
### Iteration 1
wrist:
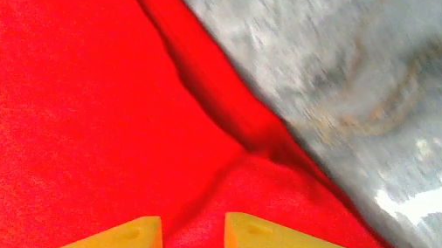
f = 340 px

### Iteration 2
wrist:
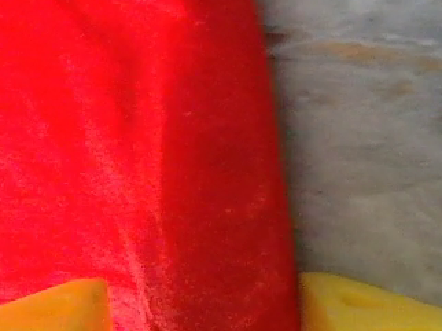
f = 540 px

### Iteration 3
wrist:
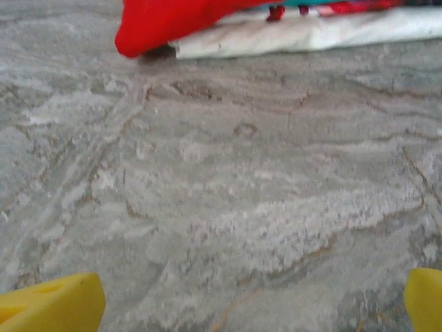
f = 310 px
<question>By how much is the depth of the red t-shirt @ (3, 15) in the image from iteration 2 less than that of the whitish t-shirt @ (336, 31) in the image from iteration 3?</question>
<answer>126 millimeters.</answer>
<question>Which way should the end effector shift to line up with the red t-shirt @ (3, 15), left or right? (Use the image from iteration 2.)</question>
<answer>Left.</answer>
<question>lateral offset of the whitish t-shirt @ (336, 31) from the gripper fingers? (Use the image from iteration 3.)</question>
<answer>Right 65 millimeters.</answer>
